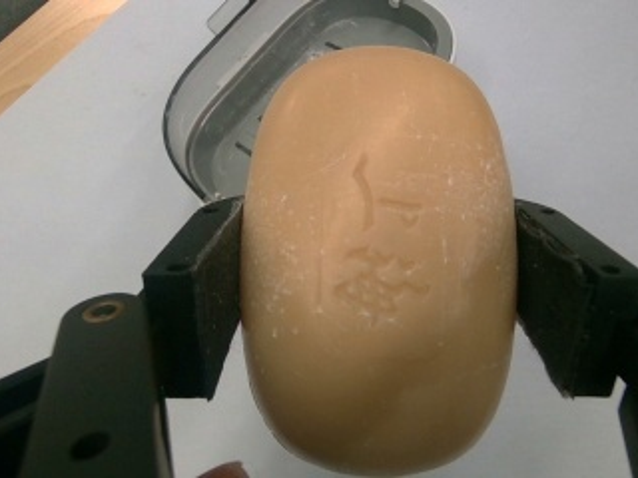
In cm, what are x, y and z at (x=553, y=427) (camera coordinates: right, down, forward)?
(10.4, 8.4, 18.5)

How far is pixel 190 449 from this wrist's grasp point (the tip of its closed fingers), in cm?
15.5

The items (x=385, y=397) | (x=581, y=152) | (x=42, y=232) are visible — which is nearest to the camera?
(x=385, y=397)

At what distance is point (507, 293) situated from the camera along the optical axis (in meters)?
0.086

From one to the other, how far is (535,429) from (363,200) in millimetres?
165

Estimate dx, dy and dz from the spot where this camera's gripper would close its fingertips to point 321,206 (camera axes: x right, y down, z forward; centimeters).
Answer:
(-1.1, -0.2, -2.5)

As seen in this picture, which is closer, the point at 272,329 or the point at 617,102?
the point at 272,329

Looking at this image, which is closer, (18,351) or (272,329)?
(272,329)

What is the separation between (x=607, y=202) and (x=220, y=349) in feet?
0.662

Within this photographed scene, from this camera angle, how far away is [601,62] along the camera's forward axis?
0.217 metres

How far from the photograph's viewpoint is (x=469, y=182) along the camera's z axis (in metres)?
0.084

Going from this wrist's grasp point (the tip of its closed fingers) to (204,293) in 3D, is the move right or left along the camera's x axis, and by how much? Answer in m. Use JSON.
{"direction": "left", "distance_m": 0.032}

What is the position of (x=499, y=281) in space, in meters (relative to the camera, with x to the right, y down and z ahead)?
(0.036, 0.009, 0.084)

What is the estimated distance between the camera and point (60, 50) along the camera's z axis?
283 millimetres

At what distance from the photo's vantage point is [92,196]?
23.5cm

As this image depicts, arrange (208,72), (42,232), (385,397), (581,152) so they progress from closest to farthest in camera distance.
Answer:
(385,397), (208,72), (581,152), (42,232)

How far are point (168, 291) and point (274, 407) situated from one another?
0.032 meters

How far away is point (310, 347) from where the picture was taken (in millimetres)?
79

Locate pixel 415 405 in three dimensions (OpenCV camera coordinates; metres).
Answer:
(0.018, 0.031, 0.079)

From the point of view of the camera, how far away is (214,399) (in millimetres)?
205

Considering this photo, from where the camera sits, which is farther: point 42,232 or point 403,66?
point 42,232

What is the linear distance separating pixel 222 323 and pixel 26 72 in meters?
0.285

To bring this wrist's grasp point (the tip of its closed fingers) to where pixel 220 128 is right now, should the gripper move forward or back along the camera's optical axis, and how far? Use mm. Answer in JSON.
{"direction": "forward", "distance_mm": 92}

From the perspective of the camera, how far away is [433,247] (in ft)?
0.260

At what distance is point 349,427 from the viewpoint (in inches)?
3.15

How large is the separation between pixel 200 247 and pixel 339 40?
163 millimetres

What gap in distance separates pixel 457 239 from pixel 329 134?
0.107ft
